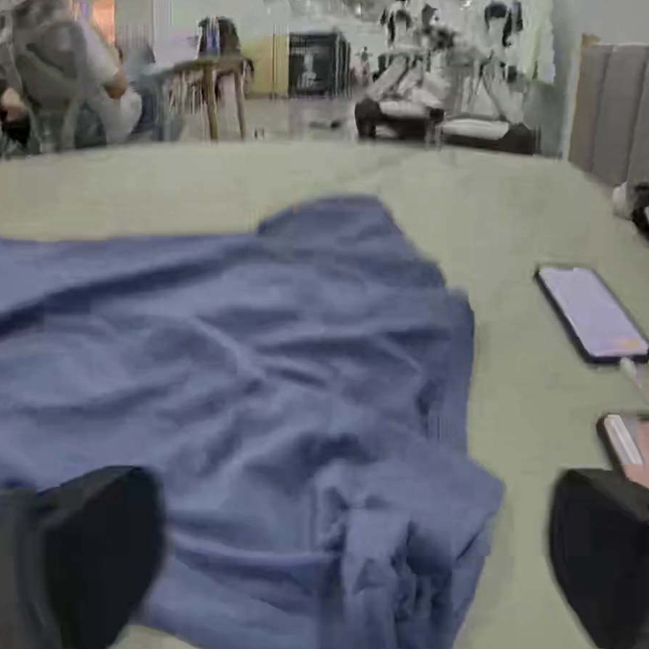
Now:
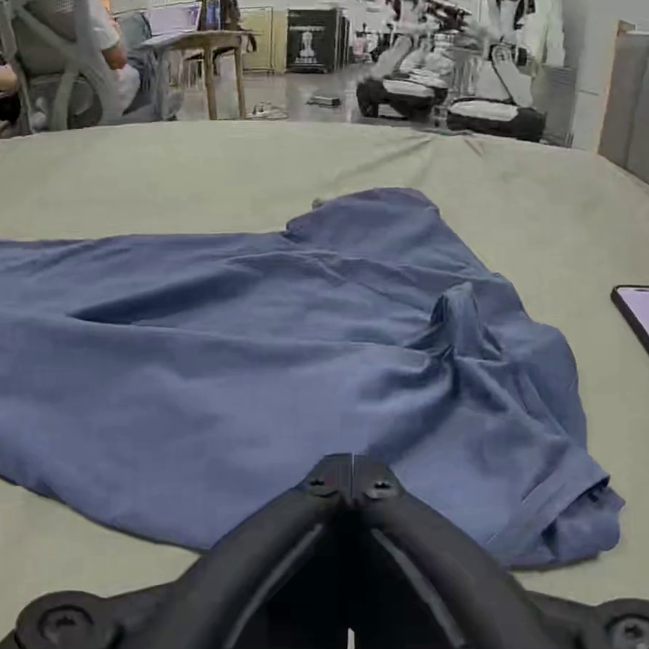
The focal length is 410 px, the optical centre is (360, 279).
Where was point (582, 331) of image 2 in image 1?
[495, 299]
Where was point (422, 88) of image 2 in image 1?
[417, 108]
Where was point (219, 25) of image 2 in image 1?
[219, 51]
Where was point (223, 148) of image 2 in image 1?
[211, 164]
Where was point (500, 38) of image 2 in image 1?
[489, 56]
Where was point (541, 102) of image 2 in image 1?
[533, 118]
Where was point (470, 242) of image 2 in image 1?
[412, 233]
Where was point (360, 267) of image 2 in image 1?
[313, 254]
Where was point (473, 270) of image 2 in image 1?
[408, 253]
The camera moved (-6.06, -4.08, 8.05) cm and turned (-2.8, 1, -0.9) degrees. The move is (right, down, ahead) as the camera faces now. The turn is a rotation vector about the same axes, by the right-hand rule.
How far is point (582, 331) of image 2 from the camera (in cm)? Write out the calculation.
In image 1: (495, 299)
Lens distortion: too large to triangulate
Estimated depth: about 31.2 cm
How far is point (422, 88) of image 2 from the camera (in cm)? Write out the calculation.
In image 1: (417, 108)
Lens distortion: too large to triangulate
Estimated depth: about 344.0 cm
